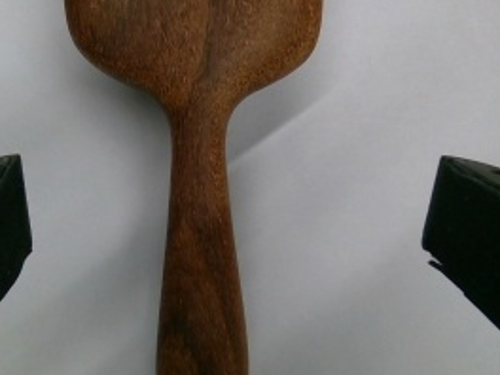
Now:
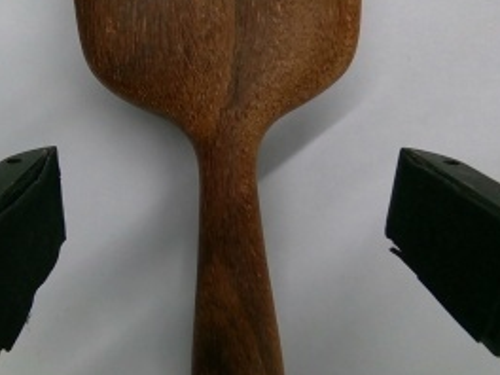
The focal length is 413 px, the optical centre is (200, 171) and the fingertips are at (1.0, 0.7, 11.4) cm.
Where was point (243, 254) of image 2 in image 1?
[210, 220]
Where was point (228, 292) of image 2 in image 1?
[194, 257]
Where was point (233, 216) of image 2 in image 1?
[202, 183]
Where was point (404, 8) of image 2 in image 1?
[364, 12]
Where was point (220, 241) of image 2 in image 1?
[189, 207]
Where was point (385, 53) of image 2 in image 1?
[347, 51]
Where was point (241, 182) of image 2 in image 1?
[210, 152]
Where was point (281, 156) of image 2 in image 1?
[249, 141]
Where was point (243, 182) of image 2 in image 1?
[212, 151]
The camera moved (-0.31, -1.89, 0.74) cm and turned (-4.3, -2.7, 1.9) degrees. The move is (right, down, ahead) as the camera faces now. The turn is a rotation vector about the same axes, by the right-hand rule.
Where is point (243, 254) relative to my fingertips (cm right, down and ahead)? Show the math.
Same point in image 1: (210, 220)
Lens distortion: small
With the camera's turn undone = (210, 220) rotated by (4.3, 2.7, -1.9) degrees = (230, 188)
Shift in y = 188 − 254 = -66 px
Pixels from centre = 188 − 171 = 17 px
Depth = (focal length × move down − pixels from centre × move ahead) / shift = (413 × (-1.89) − 17 × 0.74) / (-66) = (-780.57 − 12.58) / (-66) = -793.15 / (-66) = 12.0 cm
Right of the camera = (x − centre x) × depth / focal length = (243 − 200) × 12.0 / 413 = 1.2 cm
Down from the camera = (y − centre y) × depth / focal length = (254 − 171) × 12.0 / 413 = 2.4 cm
Offset = (right, down, depth) − fingertips = (1.2, 2.4, 12.0) − (1.0, 0.7, 11.4) = (0.2, 1.7, 0.6) cm
Between the fingers? no
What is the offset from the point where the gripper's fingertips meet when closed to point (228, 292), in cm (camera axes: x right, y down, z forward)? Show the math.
Same point in image 1: (194, 257)
Lens distortion: small
With the camera's turn undone = (194, 257) rotated by (4.3, 2.7, -1.9) degrees = (216, 225)
Shift in y = 225 − 292 = -67 px
Pixels from centre = 225 − 171 = 54 px
Depth = (focal length × move down − pixels from centre × move ahead) / shift = (413 × (-1.89) − 54 × 0.74) / (-67) = (-780.57 − 39.96) / (-67) = -820.53 / (-67) = 12.2 cm
Right of the camera = (x − centre x) × depth / focal length = (228 − 200) × 12.2 / 413 = 0.8 cm
Down from the camera = (y − centre y) × depth / focal length = (292 − 171) × 12.2 / 413 = 3.6 cm
Offset = (right, down, depth) − fingertips = (0.8, 3.6, 12.2) − (1.0, 0.7, 11.4) = (-0.2, 2.9, 0.8) cm
Between the fingers? no
